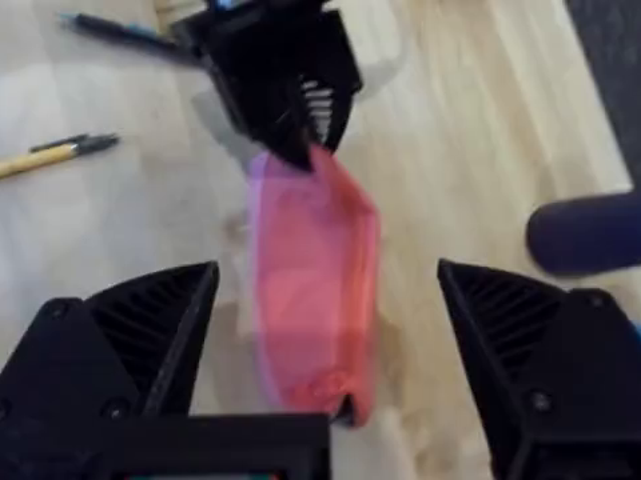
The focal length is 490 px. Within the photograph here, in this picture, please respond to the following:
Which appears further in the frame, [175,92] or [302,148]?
[175,92]

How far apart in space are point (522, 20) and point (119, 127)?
0.405 meters

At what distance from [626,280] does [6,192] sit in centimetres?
55.8

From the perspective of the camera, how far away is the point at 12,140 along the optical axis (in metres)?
0.377

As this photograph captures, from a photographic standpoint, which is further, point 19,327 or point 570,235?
point 570,235

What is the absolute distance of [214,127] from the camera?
16.23 inches

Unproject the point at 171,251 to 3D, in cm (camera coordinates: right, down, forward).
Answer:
(-12.0, 0.9, 39.3)

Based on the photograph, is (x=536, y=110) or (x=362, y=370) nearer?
(x=362, y=370)

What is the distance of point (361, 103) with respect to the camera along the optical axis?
0.443m

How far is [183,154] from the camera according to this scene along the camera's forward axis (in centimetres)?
40.4

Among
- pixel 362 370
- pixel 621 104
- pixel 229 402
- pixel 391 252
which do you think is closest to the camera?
pixel 362 370

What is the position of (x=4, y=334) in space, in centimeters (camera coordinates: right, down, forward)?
(-23.3, 7.0, 36.2)

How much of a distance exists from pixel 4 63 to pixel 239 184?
8.05 inches

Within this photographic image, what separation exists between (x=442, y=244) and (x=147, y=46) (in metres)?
0.308

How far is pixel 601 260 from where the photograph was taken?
0.397 m

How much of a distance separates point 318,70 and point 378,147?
0.149m

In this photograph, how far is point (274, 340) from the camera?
35.9 cm

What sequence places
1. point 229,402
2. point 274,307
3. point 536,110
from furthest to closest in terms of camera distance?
point 536,110, point 229,402, point 274,307

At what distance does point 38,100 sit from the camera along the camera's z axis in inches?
15.14

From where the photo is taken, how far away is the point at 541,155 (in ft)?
1.569

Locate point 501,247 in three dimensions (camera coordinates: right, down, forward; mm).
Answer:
(169, 7, 456)

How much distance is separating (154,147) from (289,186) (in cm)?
12.4

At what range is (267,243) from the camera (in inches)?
14.51
